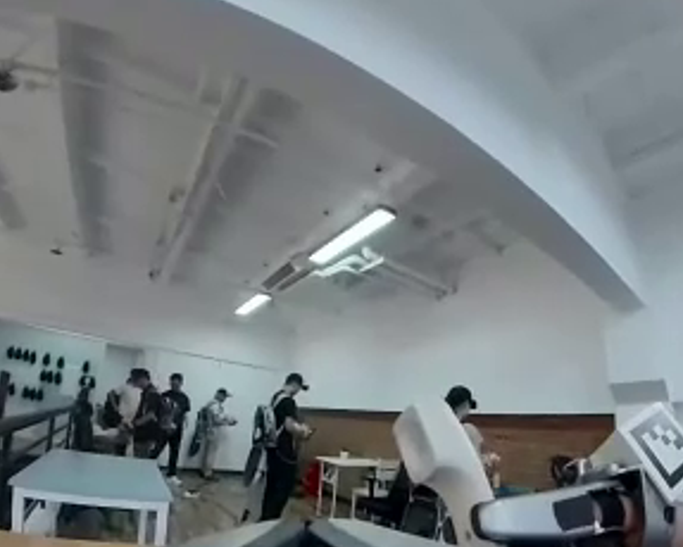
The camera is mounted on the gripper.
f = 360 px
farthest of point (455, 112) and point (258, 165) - point (258, 165)
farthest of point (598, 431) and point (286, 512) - point (286, 512)
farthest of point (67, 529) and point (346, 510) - point (346, 510)
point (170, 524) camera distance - 2.6 m
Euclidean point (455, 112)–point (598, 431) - 2.7 m
